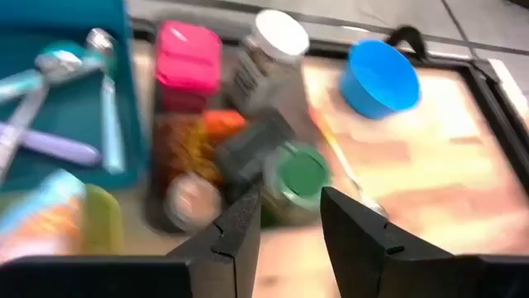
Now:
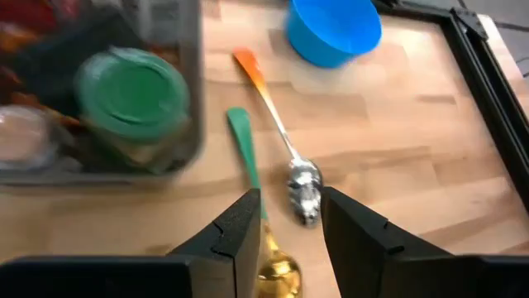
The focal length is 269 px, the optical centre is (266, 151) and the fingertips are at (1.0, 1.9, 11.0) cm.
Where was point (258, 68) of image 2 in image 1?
[324, 122]
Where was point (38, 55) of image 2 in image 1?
[234, 150]
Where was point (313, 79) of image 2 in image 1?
[367, 128]
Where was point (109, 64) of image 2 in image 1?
[287, 156]
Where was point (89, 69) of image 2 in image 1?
[274, 160]
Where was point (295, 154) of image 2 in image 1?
[363, 195]
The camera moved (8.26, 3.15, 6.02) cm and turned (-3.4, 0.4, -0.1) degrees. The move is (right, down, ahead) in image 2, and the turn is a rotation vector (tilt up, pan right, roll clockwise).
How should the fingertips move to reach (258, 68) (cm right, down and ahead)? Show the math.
Same point in image 1: (324, 122)
Lens distortion: small
Corrected for the turn = (324, 122) rotated by (3.4, -0.4, 0.1) degrees = (323, 106)
Disparity in x = 323 - 258 = 65 px
Pixels from centre = 323 - 266 = 57 px
Depth = (focal length * move right - pixels from centre * move ahead) / disparity = (269 * 8.26 - 57 * 6.02) / 65 = (2221.94 - 343.14) / 65 = 1878.8 / 65 = 28.9 cm
Right of the camera = (x - centre x) * depth / focal length = (258 - 266) * 28.9 / 269 = -0.9 cm
Down from the camera = (y - centre y) * depth / focal length = (68 - 151) * 28.9 / 269 = -8.9 cm
From the fingertips = (right, down, depth) - fingertips = (-0.9, -8.9, 28.9) - (1.0, 1.9, 11.0) = (-1.9, -10.8, 17.9) cm
Between the fingers? no
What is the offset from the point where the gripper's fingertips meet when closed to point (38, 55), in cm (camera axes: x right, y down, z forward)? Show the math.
Same point in image 1: (234, 150)
Lens distortion: small
Corrected for the turn = (234, 150) rotated by (3.4, -0.4, 0.1) degrees = (232, 134)
Disparity in x = 232 - 38 = 194 px
Pixels from centre = 232 - 266 = -34 px
Depth = (focal length * move right - pixels from centre * move ahead) / disparity = (269 * 8.26 - (-34) * 6.02) / 194 = (2221.94 - (-204.68)) / 194 = 2426.62 / 194 = 12.5 cm
Right of the camera ≈ -10.8 cm
Down from the camera ≈ -4.5 cm
From the fingertips = (right, down, depth) - fingertips = (-10.8, -4.5, 12.5) - (1.0, 1.9, 11.0) = (-11.8, -6.4, 1.5) cm
Between the fingers? no
